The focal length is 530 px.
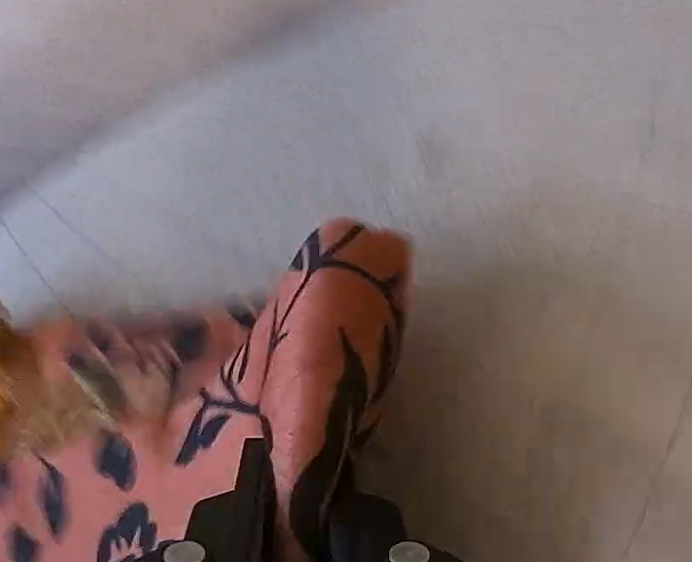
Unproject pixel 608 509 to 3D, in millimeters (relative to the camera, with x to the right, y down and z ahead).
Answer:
(85, 70, 140)

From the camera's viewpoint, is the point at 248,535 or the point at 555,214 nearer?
the point at 248,535

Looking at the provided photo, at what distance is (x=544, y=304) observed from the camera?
0.186 metres

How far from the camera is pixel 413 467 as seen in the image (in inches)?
6.72

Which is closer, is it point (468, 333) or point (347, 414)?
point (347, 414)

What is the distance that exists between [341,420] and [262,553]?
3.2cm

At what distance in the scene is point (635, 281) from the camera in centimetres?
17.8

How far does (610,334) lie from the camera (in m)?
0.171

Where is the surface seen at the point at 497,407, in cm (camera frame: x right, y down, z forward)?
(5.3, 4.3, 17.2)

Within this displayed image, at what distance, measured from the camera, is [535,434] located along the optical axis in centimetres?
16.2

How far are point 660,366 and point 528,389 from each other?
0.163 ft

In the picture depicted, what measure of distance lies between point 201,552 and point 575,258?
6.70 inches

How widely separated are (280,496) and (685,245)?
17.8cm

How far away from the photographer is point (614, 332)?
6.73 inches

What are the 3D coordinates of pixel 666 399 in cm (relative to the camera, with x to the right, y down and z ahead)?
(11.0, 3.8, 15.1)

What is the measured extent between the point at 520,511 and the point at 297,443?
0.093 m

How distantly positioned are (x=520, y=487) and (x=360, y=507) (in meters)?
0.085

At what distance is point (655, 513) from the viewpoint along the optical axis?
133 mm

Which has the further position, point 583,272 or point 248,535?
point 583,272

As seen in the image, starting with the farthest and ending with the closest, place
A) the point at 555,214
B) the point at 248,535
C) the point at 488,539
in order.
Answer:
the point at 555,214 > the point at 488,539 > the point at 248,535

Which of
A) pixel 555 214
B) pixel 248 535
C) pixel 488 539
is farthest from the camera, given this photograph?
pixel 555 214

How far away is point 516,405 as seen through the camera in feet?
0.557

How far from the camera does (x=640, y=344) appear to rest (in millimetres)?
165
